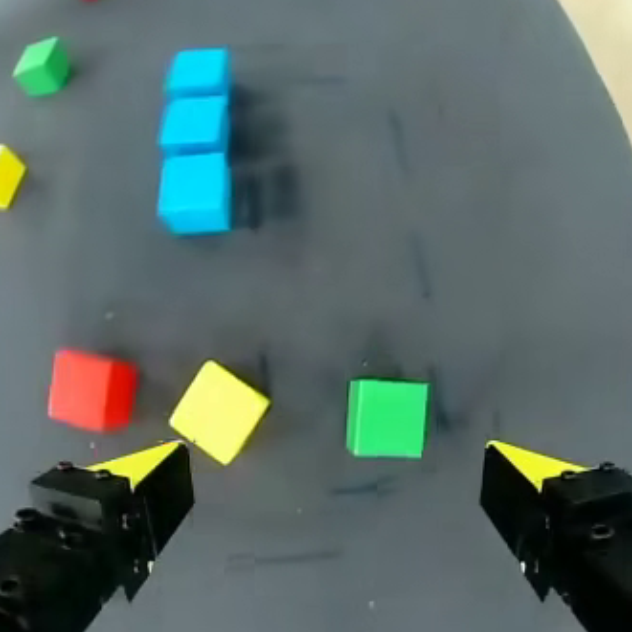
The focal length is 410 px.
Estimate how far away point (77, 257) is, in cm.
18.4
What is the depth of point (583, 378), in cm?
21.1
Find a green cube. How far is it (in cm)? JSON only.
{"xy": [387, 416], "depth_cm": 16.2}
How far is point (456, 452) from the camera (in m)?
0.192
